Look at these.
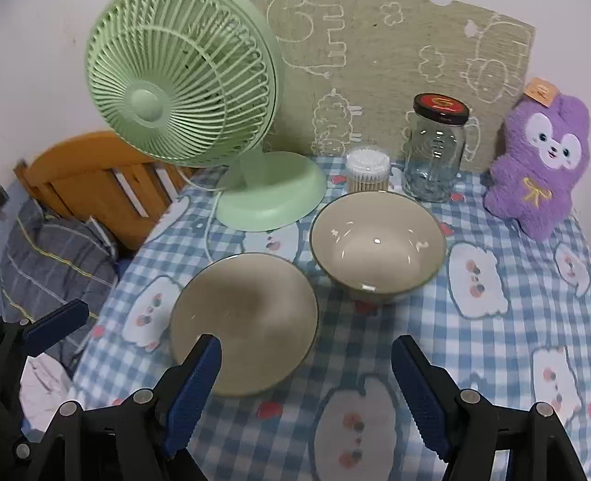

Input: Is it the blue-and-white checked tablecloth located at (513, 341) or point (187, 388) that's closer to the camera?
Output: Point (187, 388).
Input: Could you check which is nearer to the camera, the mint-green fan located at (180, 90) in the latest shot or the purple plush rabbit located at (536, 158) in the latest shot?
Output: The mint-green fan.
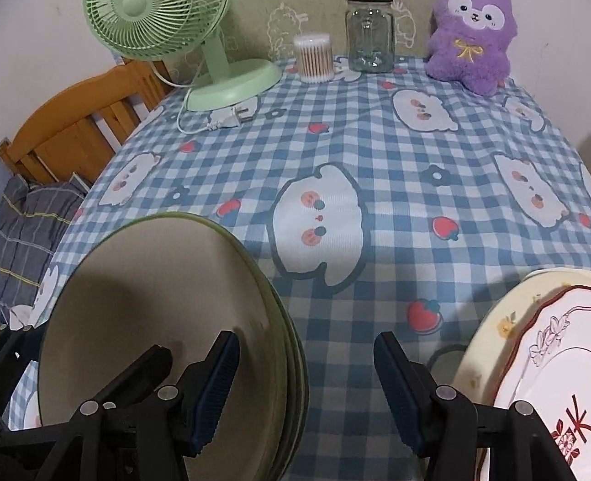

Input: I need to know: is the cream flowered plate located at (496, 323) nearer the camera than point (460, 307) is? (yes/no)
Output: Yes.
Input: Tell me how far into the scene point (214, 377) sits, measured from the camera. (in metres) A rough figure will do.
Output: 0.08 m.
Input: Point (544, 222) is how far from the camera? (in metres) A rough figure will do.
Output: 0.19 m.
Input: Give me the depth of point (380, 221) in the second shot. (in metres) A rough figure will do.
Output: 0.22 m.
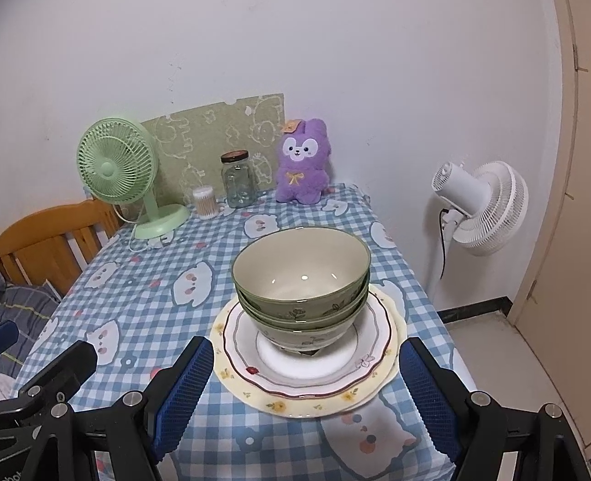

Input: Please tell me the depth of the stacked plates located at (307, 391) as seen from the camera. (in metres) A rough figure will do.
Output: 0.22 m.
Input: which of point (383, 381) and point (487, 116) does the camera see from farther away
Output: Point (487, 116).
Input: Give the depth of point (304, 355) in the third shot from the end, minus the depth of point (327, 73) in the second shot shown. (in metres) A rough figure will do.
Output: -0.19 m.
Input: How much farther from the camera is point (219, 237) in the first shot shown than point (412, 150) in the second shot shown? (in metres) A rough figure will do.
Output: 0.11 m.
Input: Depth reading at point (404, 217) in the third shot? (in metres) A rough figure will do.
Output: 0.88 m.
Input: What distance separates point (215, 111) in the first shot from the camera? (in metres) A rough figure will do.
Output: 0.21 m.
